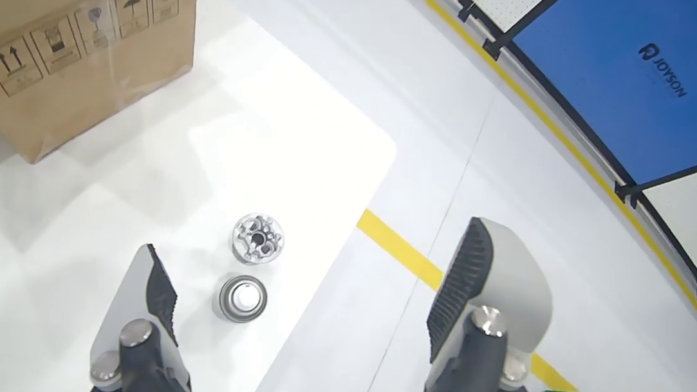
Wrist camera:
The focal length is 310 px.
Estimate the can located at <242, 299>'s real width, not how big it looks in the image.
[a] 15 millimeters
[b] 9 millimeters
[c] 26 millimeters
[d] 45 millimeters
d
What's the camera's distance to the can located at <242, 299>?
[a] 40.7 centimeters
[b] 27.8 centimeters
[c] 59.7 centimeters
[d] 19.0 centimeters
b
